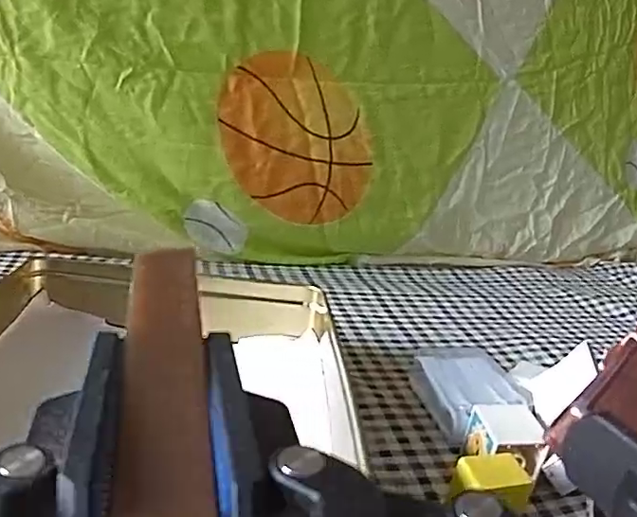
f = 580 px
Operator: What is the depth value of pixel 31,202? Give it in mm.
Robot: approx. 488 millimetres
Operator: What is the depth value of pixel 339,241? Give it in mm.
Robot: approx. 584 millimetres
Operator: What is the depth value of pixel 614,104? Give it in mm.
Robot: approx. 653 millimetres
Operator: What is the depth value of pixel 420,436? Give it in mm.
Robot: approx. 312 millimetres
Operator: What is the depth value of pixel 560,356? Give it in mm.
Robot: approx. 436 millimetres
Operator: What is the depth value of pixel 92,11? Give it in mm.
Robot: approx. 436 millimetres
